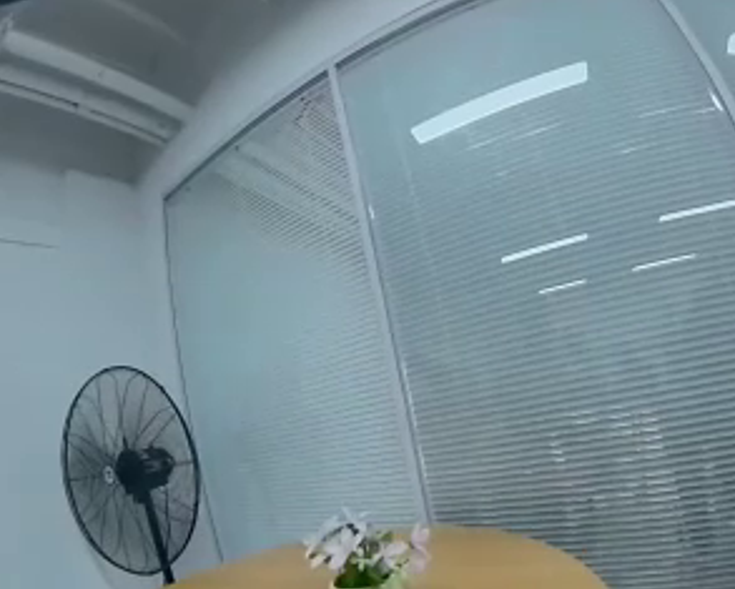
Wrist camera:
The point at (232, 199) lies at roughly 165.6 cm from the camera.
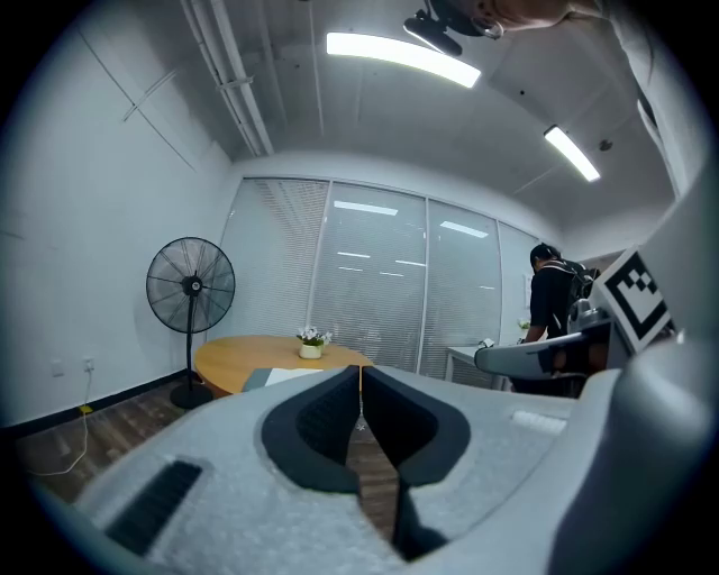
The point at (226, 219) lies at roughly 151.8 cm from the camera.
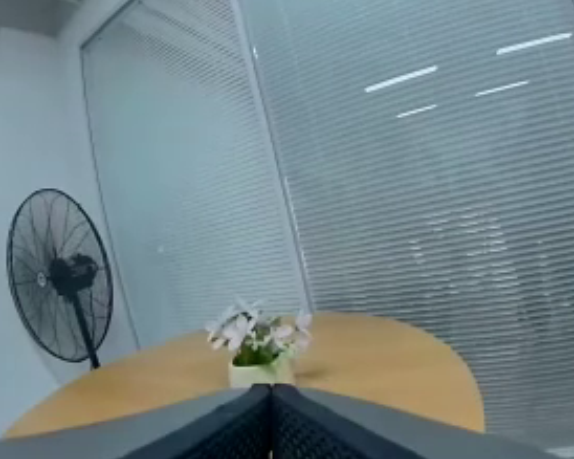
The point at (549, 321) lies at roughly 80.4 cm from the camera.
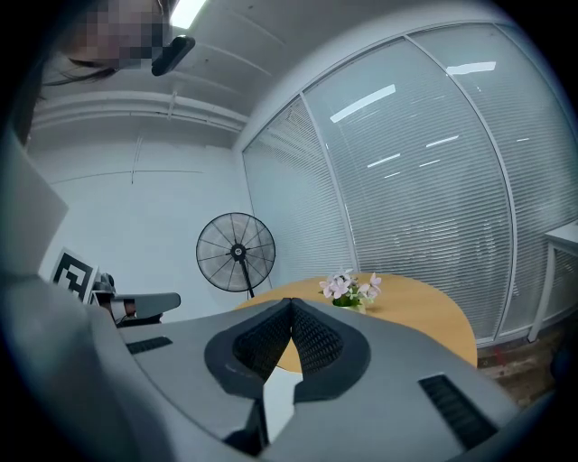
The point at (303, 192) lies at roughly 114.6 cm from the camera.
